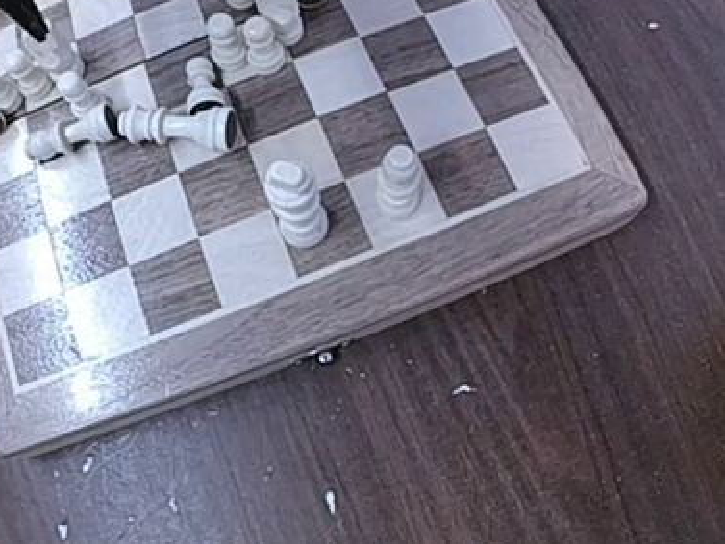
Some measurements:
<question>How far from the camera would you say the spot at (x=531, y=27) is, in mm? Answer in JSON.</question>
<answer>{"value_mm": 267}</answer>
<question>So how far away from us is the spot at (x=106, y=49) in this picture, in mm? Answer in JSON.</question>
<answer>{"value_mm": 271}</answer>
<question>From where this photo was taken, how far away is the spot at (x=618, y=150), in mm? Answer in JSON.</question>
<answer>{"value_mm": 253}</answer>
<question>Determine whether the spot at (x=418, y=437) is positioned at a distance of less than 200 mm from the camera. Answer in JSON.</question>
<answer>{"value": false}</answer>
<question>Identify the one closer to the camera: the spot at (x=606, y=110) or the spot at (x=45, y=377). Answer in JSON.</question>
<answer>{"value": "spot at (x=45, y=377)"}</answer>
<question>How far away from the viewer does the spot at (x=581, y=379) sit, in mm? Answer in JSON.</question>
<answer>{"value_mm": 256}</answer>
